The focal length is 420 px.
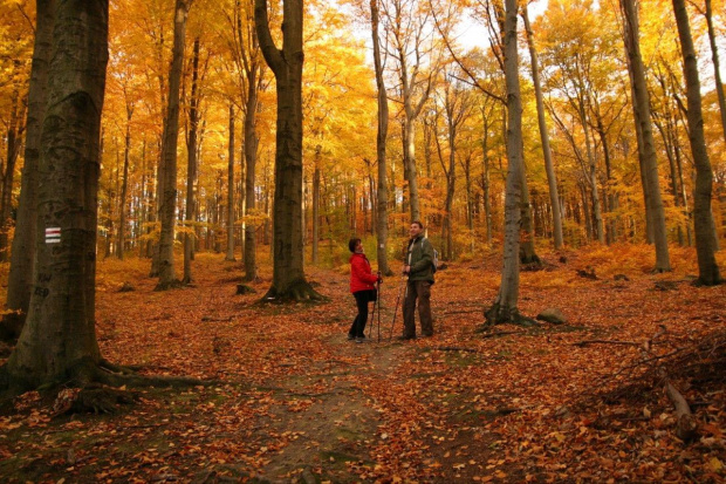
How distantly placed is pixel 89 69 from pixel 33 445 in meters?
3.61

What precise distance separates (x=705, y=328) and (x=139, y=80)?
76.7 feet

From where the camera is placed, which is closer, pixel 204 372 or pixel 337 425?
pixel 337 425

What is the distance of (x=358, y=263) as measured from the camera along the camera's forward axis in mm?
7809

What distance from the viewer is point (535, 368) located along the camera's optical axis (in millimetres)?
5148

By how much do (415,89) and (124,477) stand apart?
20.2m

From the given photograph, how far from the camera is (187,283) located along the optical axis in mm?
16016

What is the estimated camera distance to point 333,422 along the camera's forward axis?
4270 millimetres

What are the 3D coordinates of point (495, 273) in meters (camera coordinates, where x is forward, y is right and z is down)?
(17.47, 5.55, 1.32)

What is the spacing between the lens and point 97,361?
4.54 m

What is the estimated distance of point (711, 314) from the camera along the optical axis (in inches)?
257

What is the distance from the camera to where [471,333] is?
7.48 meters

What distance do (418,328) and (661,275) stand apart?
27.7ft

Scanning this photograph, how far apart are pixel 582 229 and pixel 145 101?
37.2 metres

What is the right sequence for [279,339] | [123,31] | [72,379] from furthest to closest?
[123,31] → [279,339] → [72,379]

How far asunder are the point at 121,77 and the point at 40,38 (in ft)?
44.2

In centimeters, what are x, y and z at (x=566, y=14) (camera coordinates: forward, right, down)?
(2109, 1024, -1145)

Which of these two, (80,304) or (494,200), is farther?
(494,200)

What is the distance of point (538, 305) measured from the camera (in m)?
10.1

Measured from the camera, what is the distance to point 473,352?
6258 millimetres

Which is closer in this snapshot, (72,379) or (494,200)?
(72,379)

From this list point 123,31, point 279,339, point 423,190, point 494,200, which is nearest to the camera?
point 279,339

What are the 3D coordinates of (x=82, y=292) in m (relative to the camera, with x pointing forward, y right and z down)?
(4.37, -2.93, 0.53)
